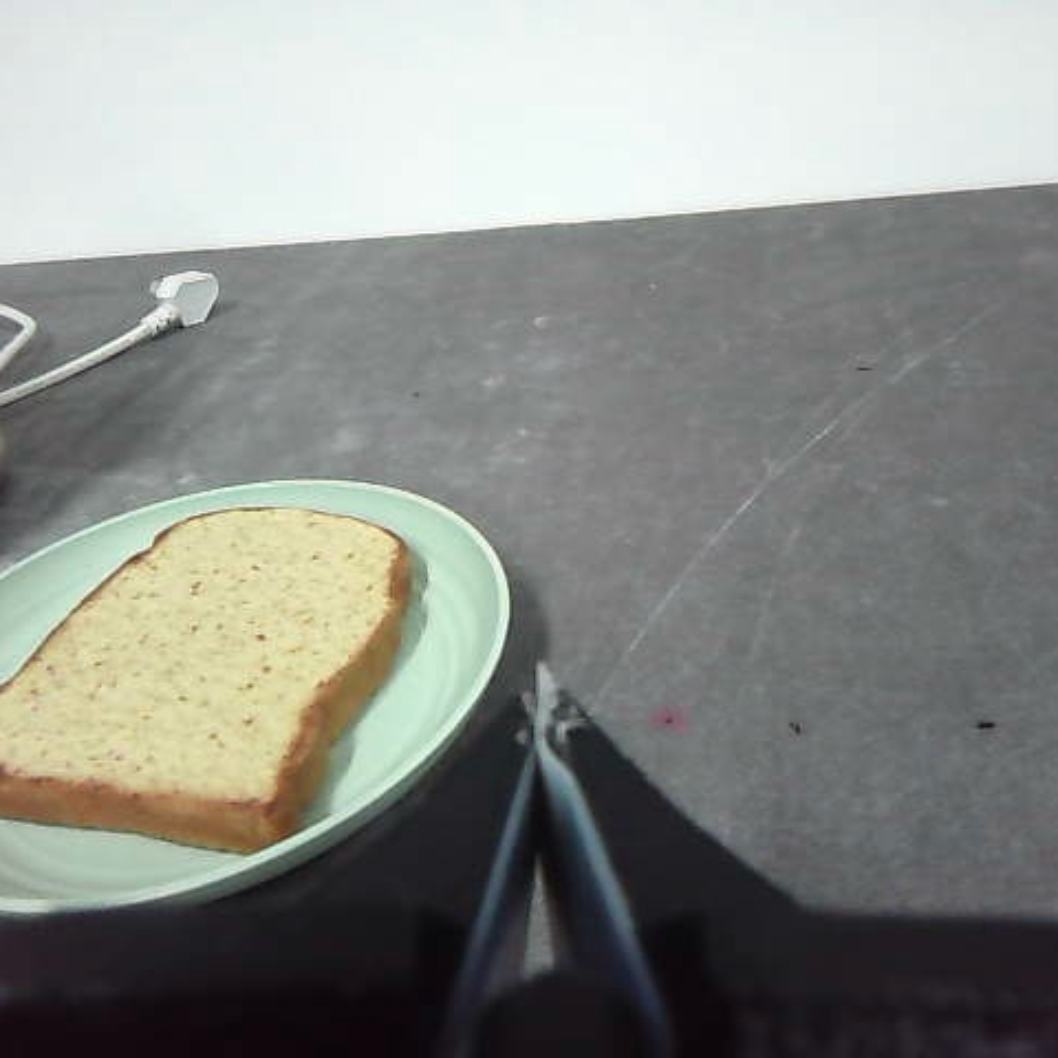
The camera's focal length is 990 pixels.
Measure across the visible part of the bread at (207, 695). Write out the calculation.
Physical span ≈ 13.9 cm
Opposite edges: (75, 825), (380, 528)
Span in pixels = √((380 - 75)² + (825 - 528)²) = 426 px
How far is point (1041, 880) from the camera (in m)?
0.240
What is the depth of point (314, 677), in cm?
30.1
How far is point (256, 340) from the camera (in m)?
0.605
